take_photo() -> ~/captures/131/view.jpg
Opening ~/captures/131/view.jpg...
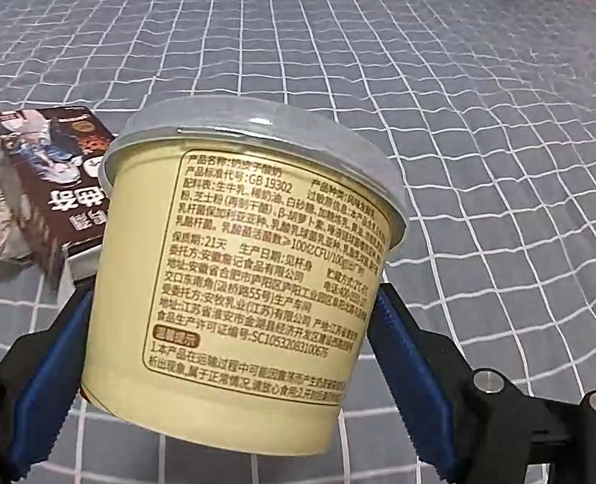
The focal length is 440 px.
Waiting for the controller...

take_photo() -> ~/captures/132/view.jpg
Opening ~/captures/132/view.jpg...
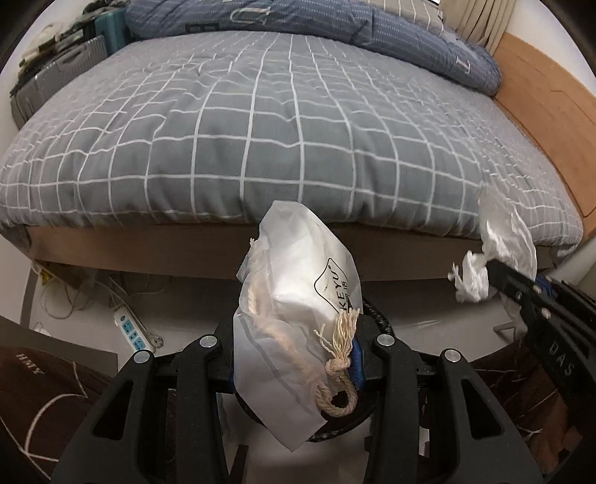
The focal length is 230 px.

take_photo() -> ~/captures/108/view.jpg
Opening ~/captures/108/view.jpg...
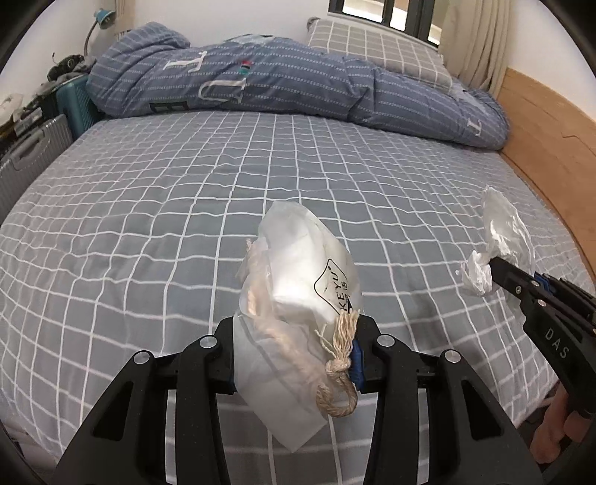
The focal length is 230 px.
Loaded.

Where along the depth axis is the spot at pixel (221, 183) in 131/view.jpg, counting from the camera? Close to 3.1 inches.
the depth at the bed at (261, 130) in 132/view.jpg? That's 7.3 inches.
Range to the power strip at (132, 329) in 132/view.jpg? 19.6 inches, roughly.
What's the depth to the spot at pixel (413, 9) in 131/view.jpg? 26.5 inches.
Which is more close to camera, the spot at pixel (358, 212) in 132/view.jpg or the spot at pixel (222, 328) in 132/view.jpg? That's the spot at pixel (222, 328) in 132/view.jpg.
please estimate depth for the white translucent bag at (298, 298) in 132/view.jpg It's about 3.2 inches away.
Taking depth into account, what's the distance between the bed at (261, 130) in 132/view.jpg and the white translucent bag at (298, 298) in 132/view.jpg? Best guess: 6.4 inches.
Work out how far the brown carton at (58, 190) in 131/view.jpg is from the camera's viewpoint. 9.6 inches from the camera.
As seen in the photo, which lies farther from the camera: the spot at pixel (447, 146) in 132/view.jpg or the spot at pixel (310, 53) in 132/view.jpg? The spot at pixel (310, 53) in 132/view.jpg.
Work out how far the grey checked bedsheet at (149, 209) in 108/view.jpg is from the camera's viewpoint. The depth is 10.8 inches.
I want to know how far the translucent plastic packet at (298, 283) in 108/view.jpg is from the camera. Somewhere near 3.4 inches.
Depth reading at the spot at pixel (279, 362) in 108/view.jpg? About 3.0 inches.
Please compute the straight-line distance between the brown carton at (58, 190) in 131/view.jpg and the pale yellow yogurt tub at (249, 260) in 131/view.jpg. About 8.7 inches, straight-line.
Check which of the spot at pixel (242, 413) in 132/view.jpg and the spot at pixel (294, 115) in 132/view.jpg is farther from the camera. Farther: the spot at pixel (242, 413) in 132/view.jpg
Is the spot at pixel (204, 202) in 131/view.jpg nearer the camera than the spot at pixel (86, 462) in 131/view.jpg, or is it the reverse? The spot at pixel (204, 202) in 131/view.jpg.
